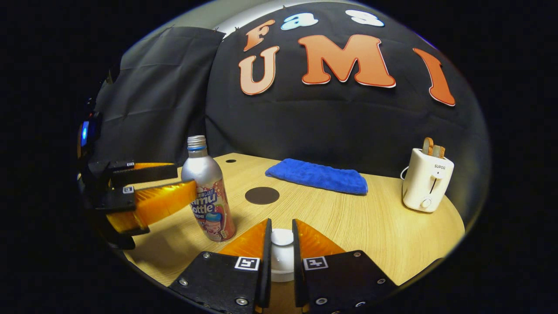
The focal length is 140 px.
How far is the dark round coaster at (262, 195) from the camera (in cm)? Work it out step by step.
Actual size ≈ 9.7 cm
Edges: (245, 195), (279, 195)
Size in pixels = 279 − 245 = 34 px
Distance = focal length × actual size ÷ size in pixels = 140 × 9.7 ÷ 34 = 39.9 cm
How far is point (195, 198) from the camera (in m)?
0.151
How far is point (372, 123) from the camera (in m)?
0.397
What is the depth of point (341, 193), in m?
0.374
